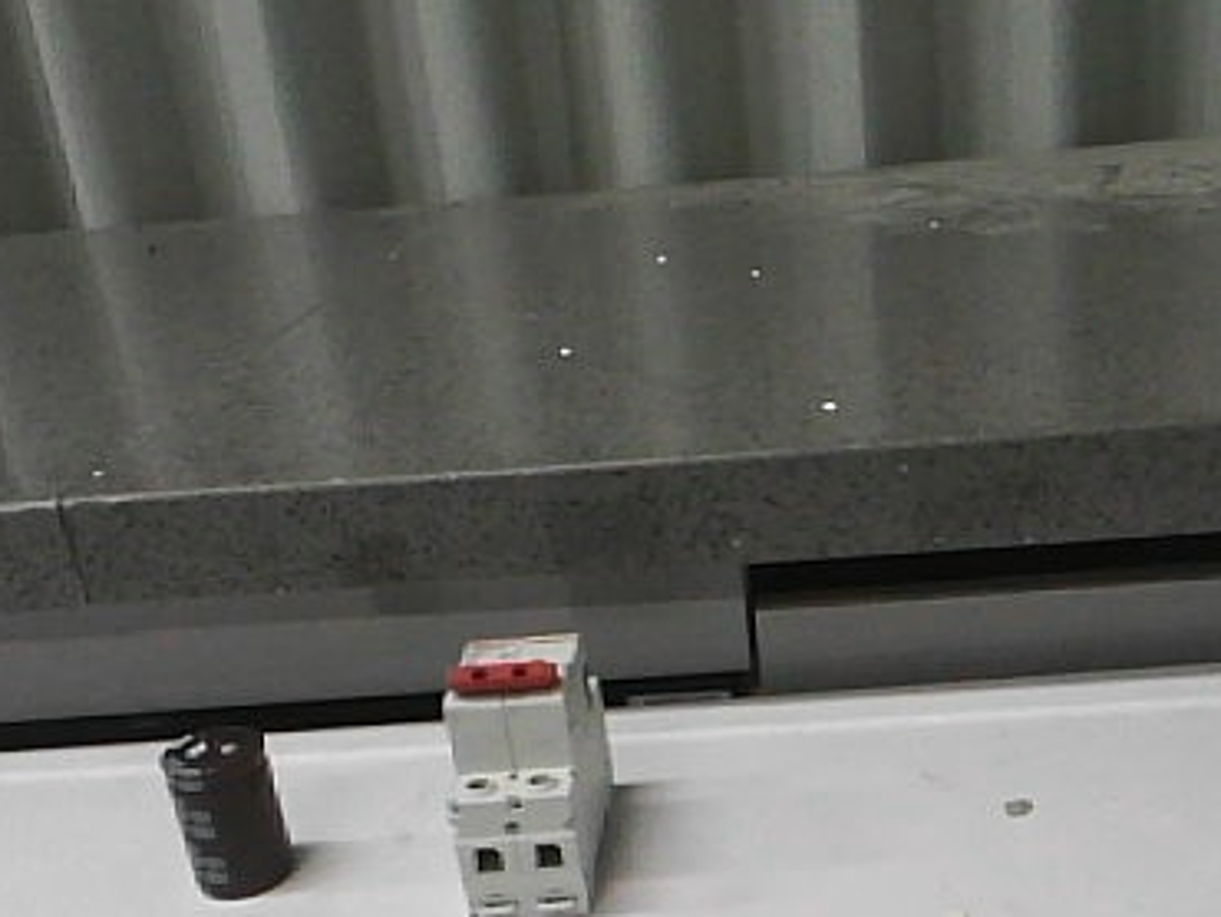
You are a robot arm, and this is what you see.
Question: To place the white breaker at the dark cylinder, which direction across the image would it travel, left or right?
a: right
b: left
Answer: b: left

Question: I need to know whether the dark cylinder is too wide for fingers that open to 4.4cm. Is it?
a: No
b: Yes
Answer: a: No

